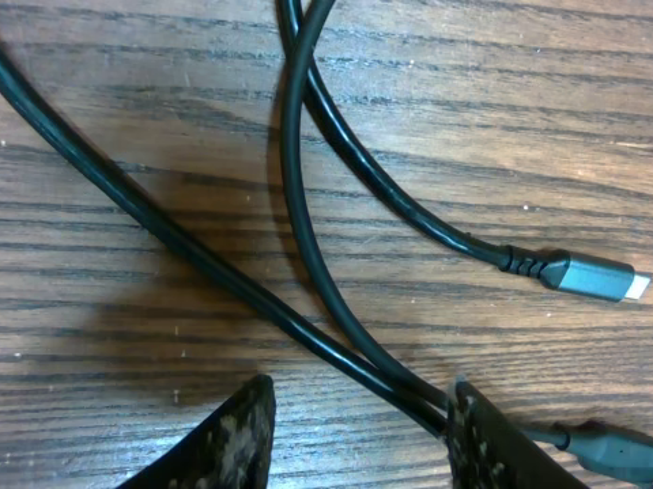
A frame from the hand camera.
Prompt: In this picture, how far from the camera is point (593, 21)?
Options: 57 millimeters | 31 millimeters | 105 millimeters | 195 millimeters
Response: 105 millimeters

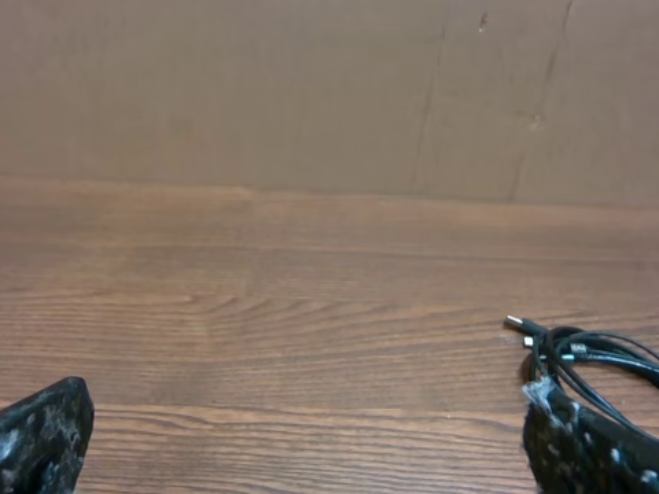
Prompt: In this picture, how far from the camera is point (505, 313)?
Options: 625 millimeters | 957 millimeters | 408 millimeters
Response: 408 millimeters

